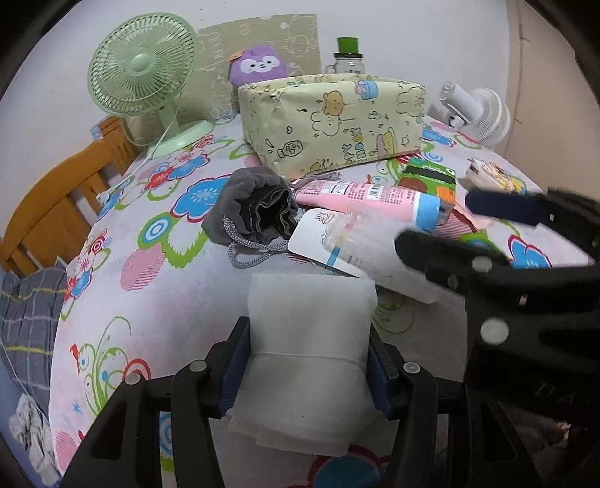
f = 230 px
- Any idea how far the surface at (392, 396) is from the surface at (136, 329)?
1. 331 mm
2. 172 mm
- 2. 172 mm
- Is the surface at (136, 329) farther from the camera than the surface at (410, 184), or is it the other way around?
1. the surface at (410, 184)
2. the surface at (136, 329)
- 1. the surface at (410, 184)
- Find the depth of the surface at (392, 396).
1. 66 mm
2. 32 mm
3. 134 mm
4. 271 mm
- 1. 66 mm
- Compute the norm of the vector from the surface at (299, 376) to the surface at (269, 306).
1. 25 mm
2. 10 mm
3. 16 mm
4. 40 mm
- 4. 40 mm
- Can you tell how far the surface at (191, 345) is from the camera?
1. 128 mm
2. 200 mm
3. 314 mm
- 1. 128 mm
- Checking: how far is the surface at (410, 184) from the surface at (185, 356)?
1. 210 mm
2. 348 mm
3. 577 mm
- 1. 210 mm
